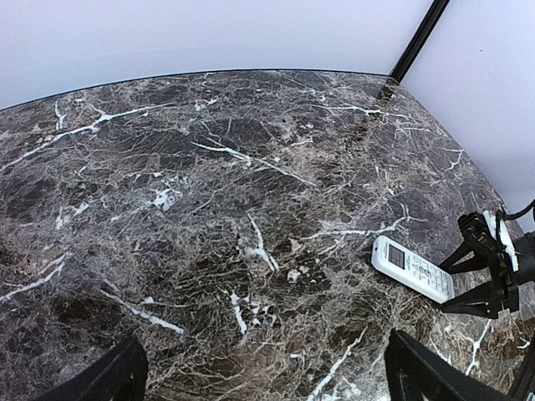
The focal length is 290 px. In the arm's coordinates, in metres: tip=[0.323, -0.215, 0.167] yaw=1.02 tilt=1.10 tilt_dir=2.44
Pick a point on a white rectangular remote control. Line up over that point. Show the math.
White rectangular remote control: at (393, 259)
Going straight down, the gripper lands at: (214, 374)
Error right in the image ≈ 0.192 m
Error up in the image ≈ 0.119 m
Image right, in the arm's axes = (cos(yaw), sin(yaw)) = (cos(1.02), sin(1.02)) = (0.523, 0.852)
Image up, in the arm's axes = (-sin(yaw), cos(yaw)) = (-0.852, 0.523)
Move = error right × image right + error up × image up = 0.192 × (0.523, 0.852) + 0.119 × (-0.852, 0.523) = (-0.001, 0.226) m
New position = tip + move = (0.323, -0.215) + (-0.001, 0.226) = (0.322, 0.011) m
Distance to move = √((-0.001)² + 0.226²) = 0.226 m
Lined up before the move (within 0.02 m)? 0.226 ≥ 0.02, so no
